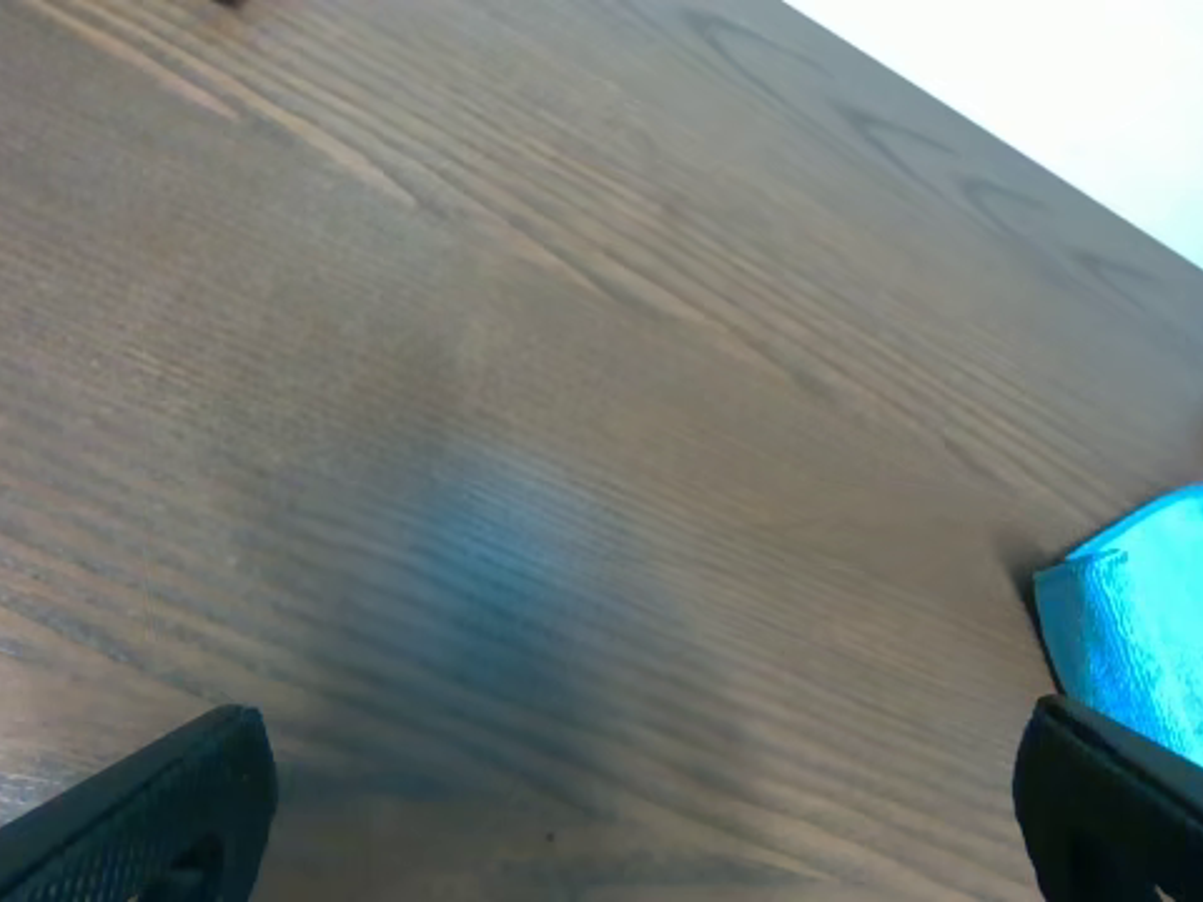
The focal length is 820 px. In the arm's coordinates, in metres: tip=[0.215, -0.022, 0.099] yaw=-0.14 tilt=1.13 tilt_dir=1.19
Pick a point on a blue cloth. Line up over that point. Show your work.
Blue cloth: pixel (1194, 640)
Where the gripper would land: (378, 869)
Offset right in the picture ≈ 0.323 m
Offset up in the picture ≈ 0.110 m
Picture right, in the arm's axes = (cos(yaw), sin(yaw)) = (cos(-0.14), sin(-0.14)) = (0.990, -0.140)
Picture up, in the arm's axes = (-sin(yaw), cos(yaw)) = (0.140, 0.990)
Move = offset right * picture right + offset up * picture up = 0.323 * (0.990, -0.140) + 0.110 * (0.140, 0.990) = (0.335, 0.064) m
Target = tip + move = (0.215, -0.022) + (0.335, 0.064) = (0.550, 0.042) m
Length of the move = sqrt(0.335^2 + 0.064^2) = 0.341 m
Lined up before moving (within 0.02 m)? 0.341 >= 0.02, so no
